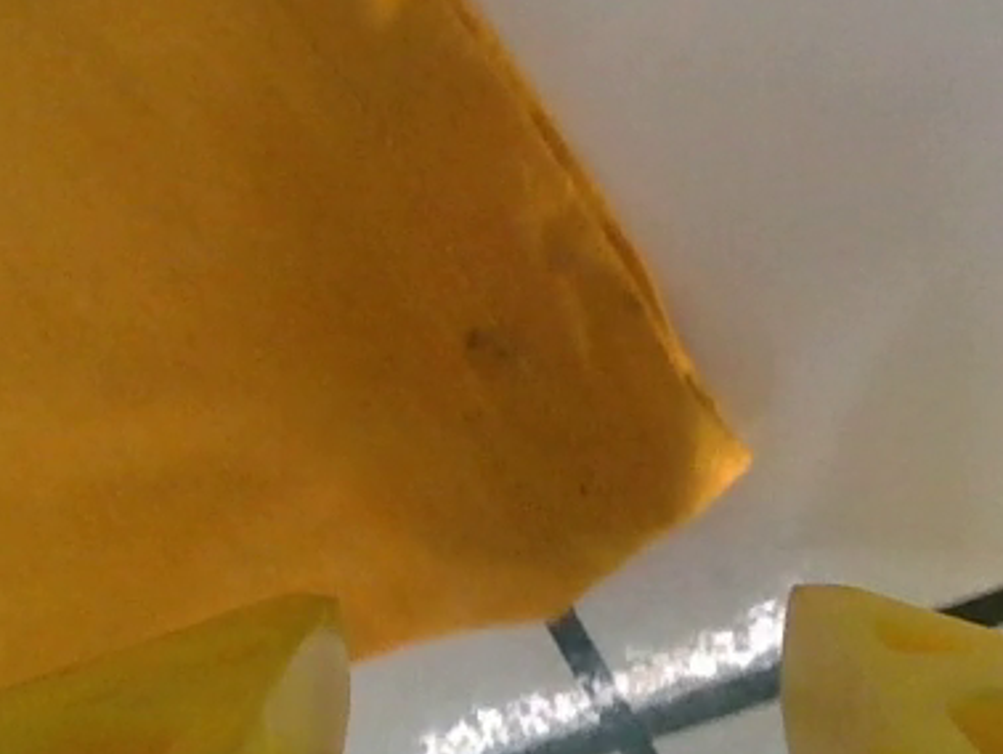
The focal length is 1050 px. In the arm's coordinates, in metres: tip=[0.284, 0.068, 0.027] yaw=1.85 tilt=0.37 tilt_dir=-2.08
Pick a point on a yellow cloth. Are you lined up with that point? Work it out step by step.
Yellow cloth: pixel (160, 274)
Spot straight below the gripper: (605, 555)
Error right in the picture ≈ -0.048 m
Error up in the picture ≈ 0.028 m
Picture right, in the arm's axes = (cos(yaw), sin(yaw)) = (cos(1.85), sin(1.85)) = (-0.276, 0.961)
Picture up, in the arm's axes = (-sin(yaw), cos(yaw)) = (-0.961, -0.276)
Move = error right · picture right + error up · picture up = -0.048 · (-0.276, 0.961) + 0.028 · (-0.961, -0.276) = (-0.014, -0.054) m
Target = tip + move = (0.284, 0.068) + (-0.014, -0.054) = (0.270, 0.014) m
Distance to move = √((-0.014)² + (-0.054)²) = 0.056 m
Lined up (within 0.02 m)? 0.056 ≥ 0.02, so no
